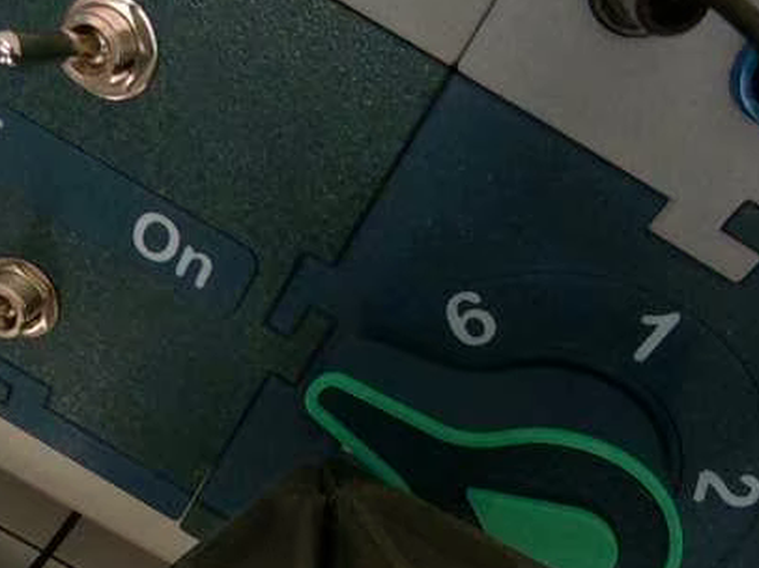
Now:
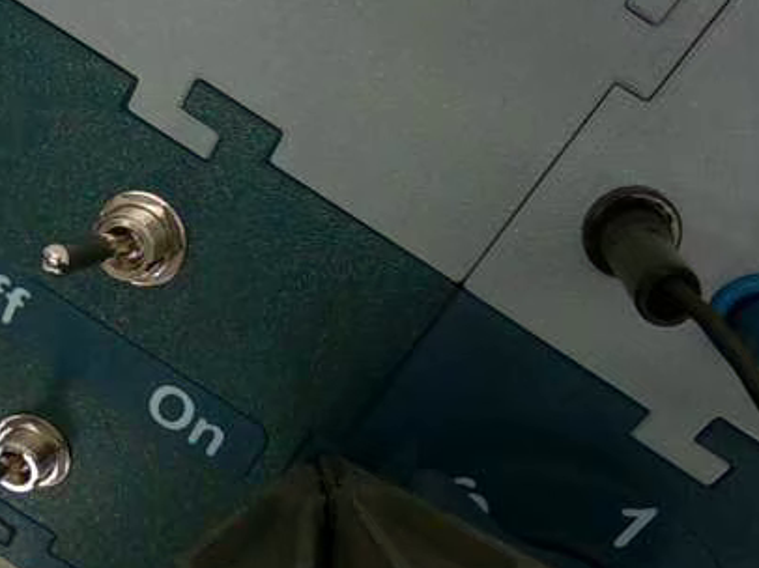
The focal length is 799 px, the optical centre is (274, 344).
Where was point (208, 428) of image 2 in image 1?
[195, 257]
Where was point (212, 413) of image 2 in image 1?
[198, 240]
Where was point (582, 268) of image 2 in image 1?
[590, 28]
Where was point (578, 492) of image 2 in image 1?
[592, 300]
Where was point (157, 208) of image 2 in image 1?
[123, 6]
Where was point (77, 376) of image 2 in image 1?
[57, 210]
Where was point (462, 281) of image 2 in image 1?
[455, 62]
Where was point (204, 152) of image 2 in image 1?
out of view
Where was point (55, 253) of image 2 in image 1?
[6, 41]
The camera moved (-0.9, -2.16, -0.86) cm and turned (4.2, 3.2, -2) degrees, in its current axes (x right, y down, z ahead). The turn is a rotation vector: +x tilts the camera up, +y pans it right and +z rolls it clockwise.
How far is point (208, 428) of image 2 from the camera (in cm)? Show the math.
Same point in image 1: (195, 257)
Lens distortion: small
With the camera's turn undone = (195, 257) rotated by (-4.2, -3.2, 2) degrees = (152, 312)
Disparity in y = 312 - 428 = -116 px
Pixels from centre = 312 - 344 = -32 px
Depth = (focal length * move down - pixels from centre * move ahead) / disparity = (799 * (-2.16) - (-32) * (-0.86)) / (-116) = (-1725.84 - 27.52) / (-116) = -1753.36 / (-116) = 15.1 cm
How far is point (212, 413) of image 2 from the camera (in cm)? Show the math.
Same point in image 1: (198, 240)
Lens distortion: small
With the camera's turn undone = (198, 240) rotated by (-4.2, -3.2, 2) degrees = (156, 295)
Disparity in y = 295 - 413 = -118 px
Pixels from centre = 295 - 344 = -49 px
Depth = (focal length * move down - pixels from centre * move ahead) / disparity = (799 * (-2.16) - (-49) * (-0.86)) / (-118) = (-1725.84 - 42.14) / (-118) = -1767.98 / (-118) = 15.0 cm
